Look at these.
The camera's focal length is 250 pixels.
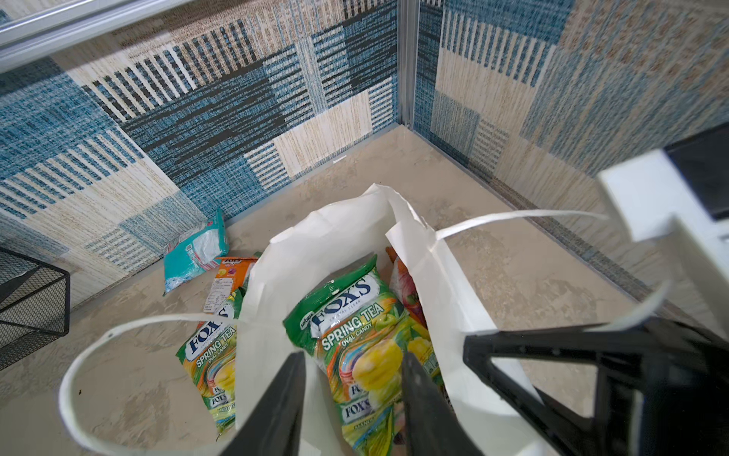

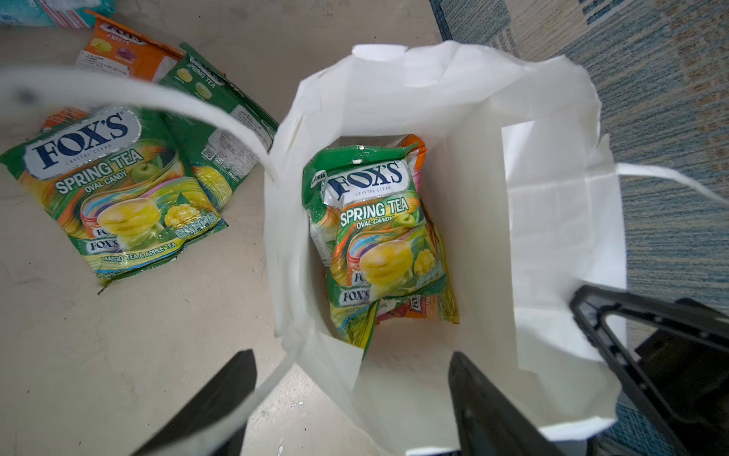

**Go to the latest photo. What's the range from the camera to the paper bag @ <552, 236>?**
15.2 cm.

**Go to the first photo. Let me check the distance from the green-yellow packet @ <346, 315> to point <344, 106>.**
49.6 cm.

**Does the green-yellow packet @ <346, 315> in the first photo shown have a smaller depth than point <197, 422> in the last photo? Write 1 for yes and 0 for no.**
0

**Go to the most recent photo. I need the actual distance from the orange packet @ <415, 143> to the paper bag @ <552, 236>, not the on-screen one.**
12.1 cm.

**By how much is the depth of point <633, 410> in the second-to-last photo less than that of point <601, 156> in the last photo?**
3.3 cm.

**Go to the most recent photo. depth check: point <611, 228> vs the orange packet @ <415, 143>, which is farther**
The orange packet @ <415, 143>.

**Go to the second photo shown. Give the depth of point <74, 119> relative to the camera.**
25.7 cm.

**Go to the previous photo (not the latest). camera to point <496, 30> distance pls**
42.0 cm.

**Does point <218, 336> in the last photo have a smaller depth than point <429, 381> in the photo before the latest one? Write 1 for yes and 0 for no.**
0

